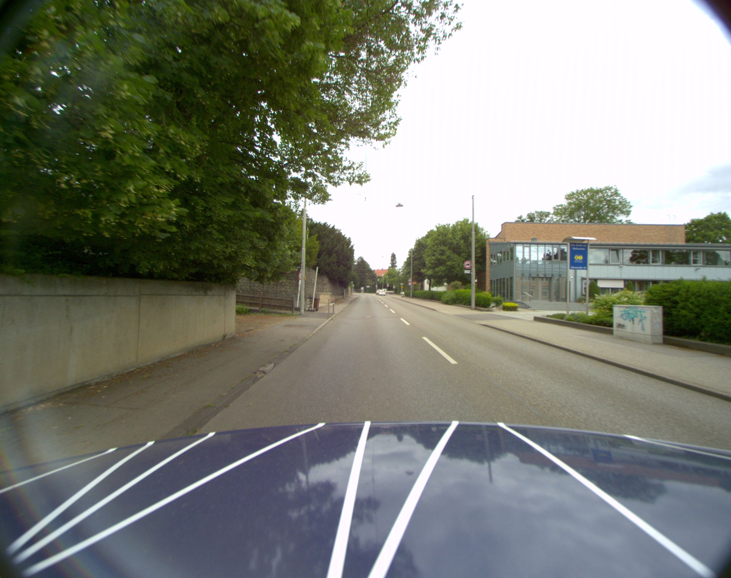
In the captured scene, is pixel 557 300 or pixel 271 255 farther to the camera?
pixel 557 300

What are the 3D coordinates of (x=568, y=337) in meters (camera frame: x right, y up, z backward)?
(6.76, -1.63, -8.56)

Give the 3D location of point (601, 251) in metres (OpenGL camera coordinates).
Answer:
(23.17, 3.67, -25.20)

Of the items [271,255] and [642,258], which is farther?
[642,258]

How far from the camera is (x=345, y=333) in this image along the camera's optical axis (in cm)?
1013

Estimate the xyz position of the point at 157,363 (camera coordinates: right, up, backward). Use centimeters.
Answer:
(-391, -140, -490)

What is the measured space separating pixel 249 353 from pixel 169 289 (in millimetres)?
2313

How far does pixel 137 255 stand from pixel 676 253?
148 ft

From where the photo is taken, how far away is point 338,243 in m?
29.0

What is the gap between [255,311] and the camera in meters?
15.2

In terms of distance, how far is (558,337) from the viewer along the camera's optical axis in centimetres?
871

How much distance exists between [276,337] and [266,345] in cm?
130

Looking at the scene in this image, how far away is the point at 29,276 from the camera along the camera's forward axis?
3113mm

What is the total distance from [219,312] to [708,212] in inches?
2513

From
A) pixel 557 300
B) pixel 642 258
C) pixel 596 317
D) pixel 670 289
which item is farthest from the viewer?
pixel 642 258

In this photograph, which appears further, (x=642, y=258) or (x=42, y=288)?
(x=642, y=258)

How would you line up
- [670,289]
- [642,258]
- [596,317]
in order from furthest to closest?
[642,258] > [596,317] > [670,289]

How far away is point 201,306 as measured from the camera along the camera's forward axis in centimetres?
618

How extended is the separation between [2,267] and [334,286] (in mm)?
28889

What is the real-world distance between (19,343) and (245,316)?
41.5 feet

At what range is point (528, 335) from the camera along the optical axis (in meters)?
9.12

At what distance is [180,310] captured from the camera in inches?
216

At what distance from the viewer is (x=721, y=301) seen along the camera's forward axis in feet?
20.3
